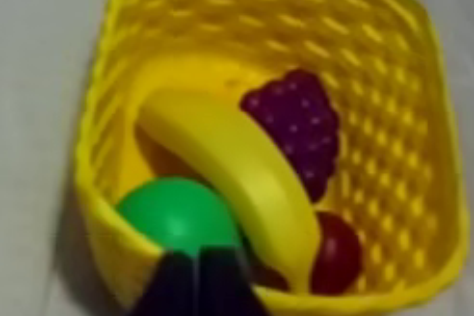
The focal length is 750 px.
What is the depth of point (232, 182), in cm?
34.4
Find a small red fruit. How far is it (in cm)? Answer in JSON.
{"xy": [336, 255], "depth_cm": 36.5}
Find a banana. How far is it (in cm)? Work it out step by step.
Location: (232, 157)
Edge pixels: (225, 199), (279, 149)
Apparent span = sqrt((279 - 225)**2 + (199 - 149)**2) = 74 px
Actual span ~ 3.4 cm
Depth = focal length * actual span / apparent span = 750 * 3.4 / 74 = 34.5 cm
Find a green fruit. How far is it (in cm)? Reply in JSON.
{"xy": [176, 218], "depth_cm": 32.3}
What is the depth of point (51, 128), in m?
0.409
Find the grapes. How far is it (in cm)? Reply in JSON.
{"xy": [295, 118], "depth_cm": 40.2}
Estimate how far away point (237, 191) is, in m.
0.343
